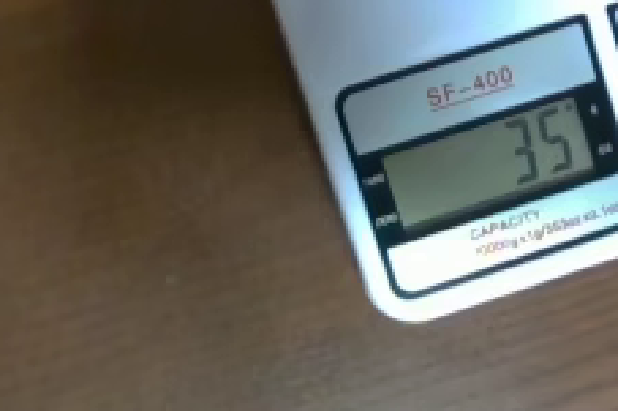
Q: How long is the display near column 518, row 153? No need to be exact.
A: 51 mm
Q: Camera distance of the white scale near column 603, row 72? No need to be exact.
A: 224 mm
Q: What's the camera depth reading for the display near column 518, row 153? No need to be exact.
A: 223 mm
Q: How far is the white scale near column 603, row 72 away from the display near column 518, row 153? No need to be exact.
A: 30 mm
Q: Check whether the width of the display near column 518, row 153 is under 40 mm. Answer yes or no.
A: yes
